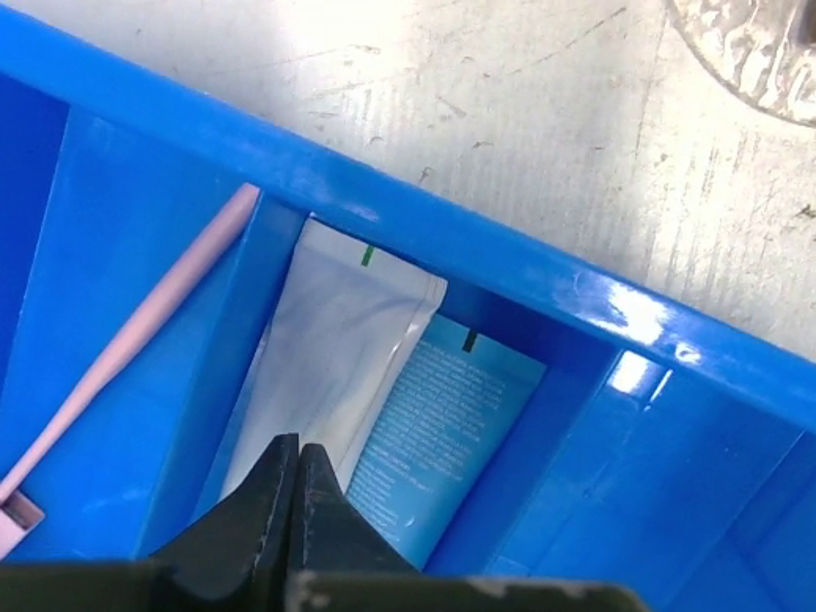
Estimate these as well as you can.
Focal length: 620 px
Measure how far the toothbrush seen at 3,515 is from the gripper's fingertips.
13.7 centimeters.
